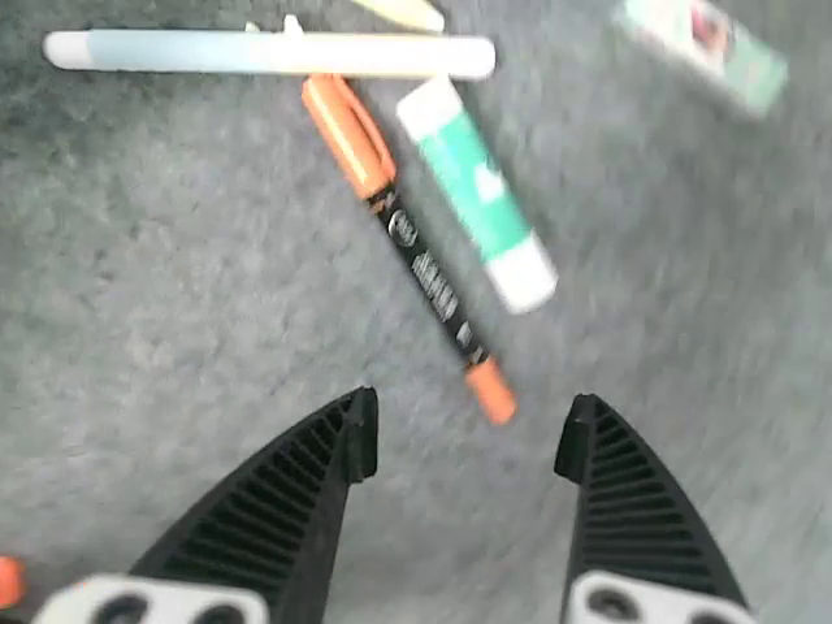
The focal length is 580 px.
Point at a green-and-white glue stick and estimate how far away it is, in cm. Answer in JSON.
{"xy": [473, 195], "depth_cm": 20.3}
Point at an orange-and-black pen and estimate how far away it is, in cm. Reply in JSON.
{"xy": [410, 254], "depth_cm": 21.6}
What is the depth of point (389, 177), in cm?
20.8
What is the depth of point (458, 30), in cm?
20.4
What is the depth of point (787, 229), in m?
0.225
